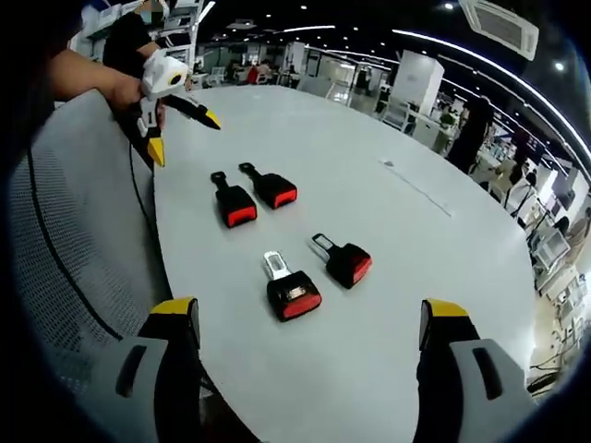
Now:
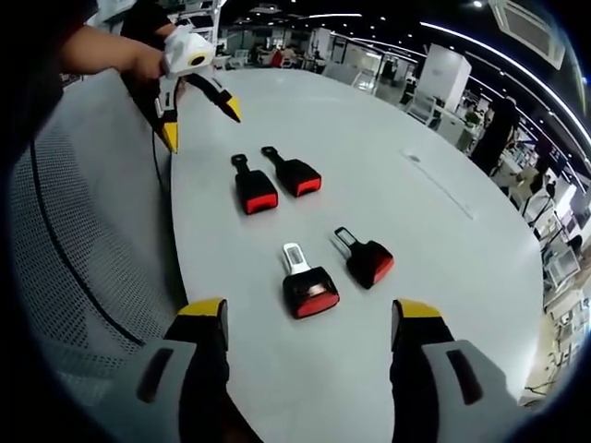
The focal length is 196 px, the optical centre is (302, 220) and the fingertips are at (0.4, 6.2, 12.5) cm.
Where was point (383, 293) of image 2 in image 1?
[364, 292]
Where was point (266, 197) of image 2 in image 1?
[245, 210]
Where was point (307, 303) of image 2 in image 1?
[291, 305]
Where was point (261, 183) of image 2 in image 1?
[240, 197]
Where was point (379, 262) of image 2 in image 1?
[358, 263]
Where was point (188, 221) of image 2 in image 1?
[173, 235]
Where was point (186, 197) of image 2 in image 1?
[169, 215]
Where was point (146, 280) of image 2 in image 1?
[136, 287]
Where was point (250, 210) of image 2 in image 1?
[231, 223]
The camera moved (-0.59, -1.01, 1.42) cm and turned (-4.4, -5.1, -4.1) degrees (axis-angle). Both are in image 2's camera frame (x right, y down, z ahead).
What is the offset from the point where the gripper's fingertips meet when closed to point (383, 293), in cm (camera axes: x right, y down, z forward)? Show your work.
Match in image 1: (364, 292)
Lens distortion: too large to triangulate
Depth by eye ~ 22.1 cm
Right of the camera ~ 10.2 cm
Down from the camera ~ 9.3 cm
Offset = (right, down, depth) - fingertips = (10.2, 9.3, 22.1) - (0.4, 6.2, 12.5) = (9.8, 3.1, 9.6) cm
Between the fingers? no
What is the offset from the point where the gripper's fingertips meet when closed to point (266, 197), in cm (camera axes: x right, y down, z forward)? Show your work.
Match in image 1: (245, 210)
Lens distortion: small
Corrected for the turn = (245, 210) rotated by (4.4, 5.1, 4.1) degrees = (265, 192)
Parallax in y = 192 - 197 = -5 px, too small to triangulate
Depth by eye ~ 26.3 cm
Right of the camera ~ -5.0 cm
Down from the camera ~ -3.2 cm
Offset = (right, down, depth) - fingertips = (-5.0, -3.2, 26.3) - (0.4, 6.2, 12.5) = (-5.4, -9.4, 13.8) cm
Between the fingers? no
